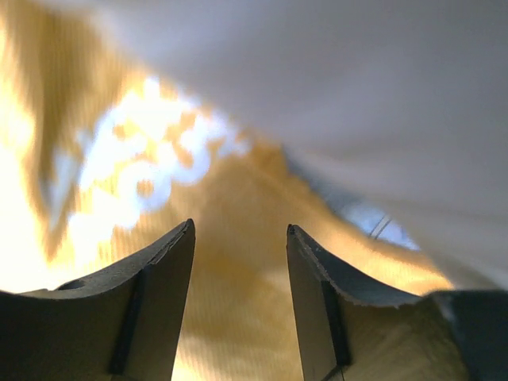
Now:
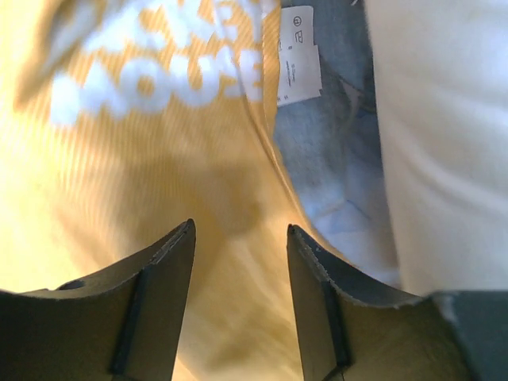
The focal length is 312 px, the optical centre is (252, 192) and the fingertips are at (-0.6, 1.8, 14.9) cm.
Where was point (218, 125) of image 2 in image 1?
[227, 187]
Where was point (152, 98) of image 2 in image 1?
[154, 194]
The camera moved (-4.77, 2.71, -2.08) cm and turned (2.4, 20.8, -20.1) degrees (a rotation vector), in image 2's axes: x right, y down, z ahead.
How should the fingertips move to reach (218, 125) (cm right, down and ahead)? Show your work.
Same point in image 1: (227, 187)
Lens distortion: small
Without the rotation = (227, 187) rotated by (-2.4, -20.8, 20.1) degrees = (108, 170)
Shift in x = 108 - 218 = -110 px
Pixels from centre = 108 - 252 = -144 px
Depth = (focal length * move right - pixels from centre * move ahead) / shift = (312 * (-4.77) - (-144) * (-2.08)) / (-110) = (-1488.24 - 299.52) / (-110) = -1787.76 / (-110) = 16.3 cm
Right of the camera = (x - centre x) * depth / focal length = (218 - 252) * 16.3 / 312 = -1.8 cm
Down from the camera = (y - centre y) * depth / focal length = (125 - 192) * 16.3 / 312 = -3.5 cm
Offset = (right, down, depth) - fingertips = (-1.8, -3.5, 16.3) - (-0.6, 1.8, 14.9) = (-1.2, -5.3, 1.4) cm
Between the fingers? no
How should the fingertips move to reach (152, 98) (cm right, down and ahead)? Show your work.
Same point in image 1: (154, 194)
Lens distortion: small
Without the rotation = (154, 194) rotated by (-2.4, -20.8, 20.1) degrees = (14, 145)
Shift in x = 14 - 152 = -138 px
Pixels from centre = 14 - 252 = -238 px
Depth = (focal length * move right - pixels from centre * move ahead) / shift = (312 * (-4.77) - (-238) * (-2.08)) / (-138) = (-1488.24 - 495.04) / (-138) = -1983.28 / (-138) = 14.4 cm
Right of the camera = (x - centre x) * depth / focal length = (152 - 252) * 14.4 / 312 = -4.6 cm
Down from the camera = (y - centre y) * depth / focal length = (98 - 192) * 14.4 / 312 = -4.3 cm
Offset = (right, down, depth) - fingertips = (-4.6, -4.3, 14.4) - (-0.6, 1.8, 14.9) = (-4.0, -6.1, -0.5) cm
Between the fingers? no
